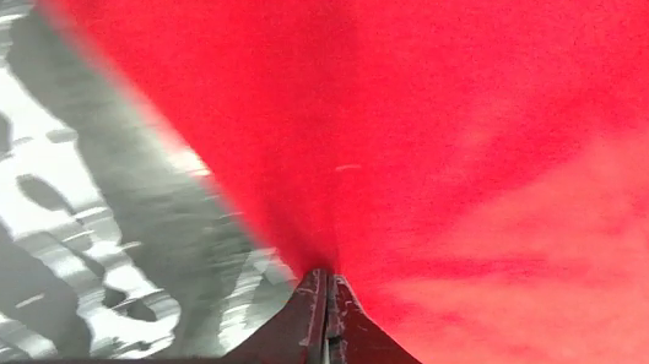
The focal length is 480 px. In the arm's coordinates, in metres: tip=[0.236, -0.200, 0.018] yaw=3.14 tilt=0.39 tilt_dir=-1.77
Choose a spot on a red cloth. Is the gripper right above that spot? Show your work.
Red cloth: at (453, 117)
Spot straight below the gripper: (326, 274)
Offset right in the image ~ 0.036 m
Offset up in the image ~ 0.052 m
Image right, in the arm's axes = (cos(yaw), sin(yaw)) = (cos(3.14), sin(3.14)) = (-1.000, 0.002)
Image up, in the arm's axes = (-sin(yaw), cos(yaw)) = (-0.002, -1.000)
Move = offset right * image right + offset up * image up = 0.036 * (-1.000, 0.002) + 0.052 * (-0.002, -1.000) = (-0.036, -0.052) m
New position = tip + move = (0.236, -0.200) + (-0.036, -0.052) = (0.200, -0.252) m
Length of the move = sqrt((-0.036)**2 + (-0.052)**2) = 0.063 m
Lined up (within 0.02 m)? 0.063 >= 0.02, so no
